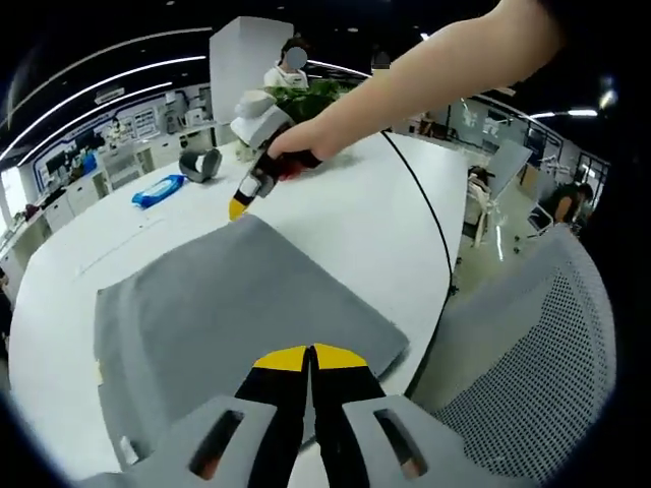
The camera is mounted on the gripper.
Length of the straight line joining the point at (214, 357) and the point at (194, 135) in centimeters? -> That's roughly 395 centimetres.
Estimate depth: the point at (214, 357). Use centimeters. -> Estimated at 19 centimetres.
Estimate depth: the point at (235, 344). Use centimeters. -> 21 centimetres or so.
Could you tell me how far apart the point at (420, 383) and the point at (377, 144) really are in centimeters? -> About 108 centimetres.
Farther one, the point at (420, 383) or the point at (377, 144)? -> Farther: the point at (377, 144)
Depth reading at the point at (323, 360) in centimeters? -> Roughly 9 centimetres.
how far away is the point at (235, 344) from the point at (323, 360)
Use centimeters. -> It's about 16 centimetres.
